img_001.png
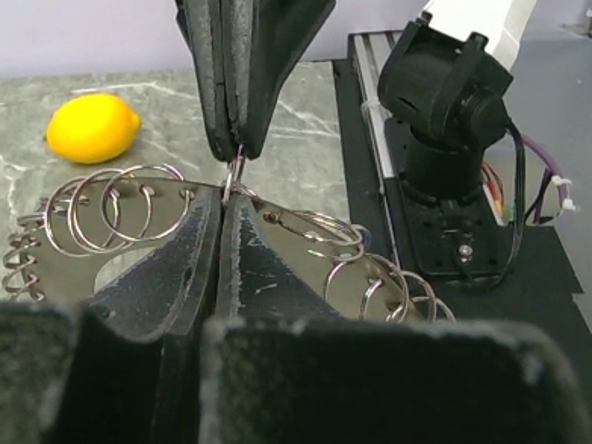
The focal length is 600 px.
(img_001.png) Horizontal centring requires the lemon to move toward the right.
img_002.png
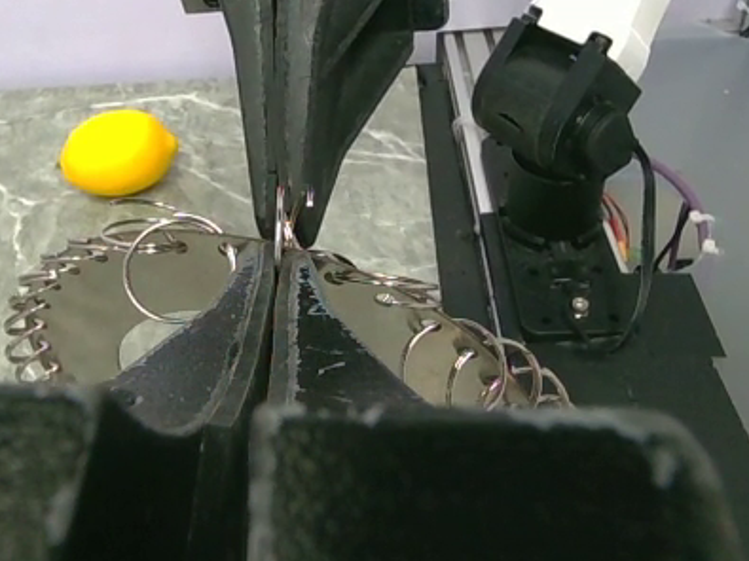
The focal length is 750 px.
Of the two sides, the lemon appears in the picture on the left.
